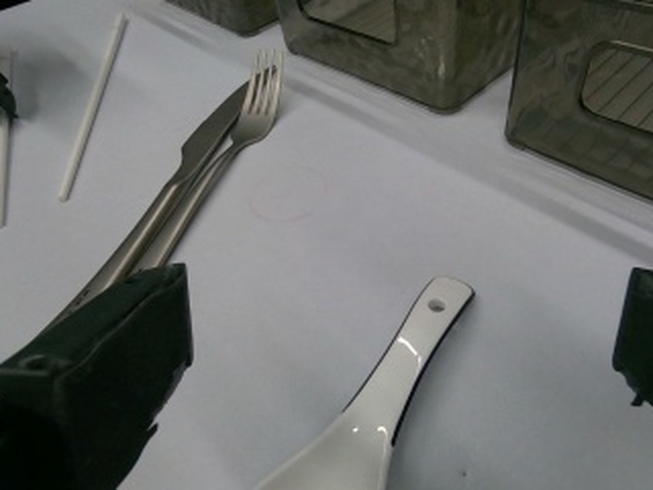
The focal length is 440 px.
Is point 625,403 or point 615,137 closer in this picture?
point 625,403

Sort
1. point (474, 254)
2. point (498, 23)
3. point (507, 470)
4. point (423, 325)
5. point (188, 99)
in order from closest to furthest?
point (507, 470) → point (423, 325) → point (474, 254) → point (498, 23) → point (188, 99)

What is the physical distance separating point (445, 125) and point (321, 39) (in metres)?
0.104

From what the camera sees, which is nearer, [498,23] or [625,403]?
[625,403]

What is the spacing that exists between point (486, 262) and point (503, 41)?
139 mm

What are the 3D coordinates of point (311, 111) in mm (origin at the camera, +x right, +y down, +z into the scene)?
(-9, -80, 266)

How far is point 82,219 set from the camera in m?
0.240

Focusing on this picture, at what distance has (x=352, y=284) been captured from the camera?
0.182 m

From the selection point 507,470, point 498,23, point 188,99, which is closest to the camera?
point 507,470

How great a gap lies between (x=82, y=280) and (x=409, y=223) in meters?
0.152

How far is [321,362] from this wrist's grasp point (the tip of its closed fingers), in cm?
6.4

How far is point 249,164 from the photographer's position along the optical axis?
0.801 feet

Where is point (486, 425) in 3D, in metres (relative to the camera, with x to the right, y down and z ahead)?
(0.051, 0.058, 0.138)

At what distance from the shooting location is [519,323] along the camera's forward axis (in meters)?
0.157

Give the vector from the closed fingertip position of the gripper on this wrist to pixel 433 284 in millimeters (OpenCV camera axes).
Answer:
(25, 7, 58)

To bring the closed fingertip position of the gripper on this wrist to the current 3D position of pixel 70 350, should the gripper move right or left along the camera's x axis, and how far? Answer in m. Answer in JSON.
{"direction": "left", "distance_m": 0.050}

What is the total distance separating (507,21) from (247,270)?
19.0 centimetres

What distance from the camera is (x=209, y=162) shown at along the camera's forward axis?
0.251 m

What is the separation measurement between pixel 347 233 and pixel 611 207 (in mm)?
115

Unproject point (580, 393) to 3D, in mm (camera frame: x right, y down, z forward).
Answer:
(83, 48, 138)

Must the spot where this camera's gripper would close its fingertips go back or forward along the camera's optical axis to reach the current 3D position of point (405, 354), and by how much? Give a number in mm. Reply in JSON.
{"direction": "forward", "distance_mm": 38}

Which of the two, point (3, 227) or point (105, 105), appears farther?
point (105, 105)

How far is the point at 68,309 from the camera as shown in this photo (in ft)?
0.644

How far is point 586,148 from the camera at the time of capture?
18.7 centimetres

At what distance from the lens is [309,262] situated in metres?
0.193

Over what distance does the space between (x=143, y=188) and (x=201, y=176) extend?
33 millimetres

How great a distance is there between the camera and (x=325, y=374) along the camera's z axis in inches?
6.28
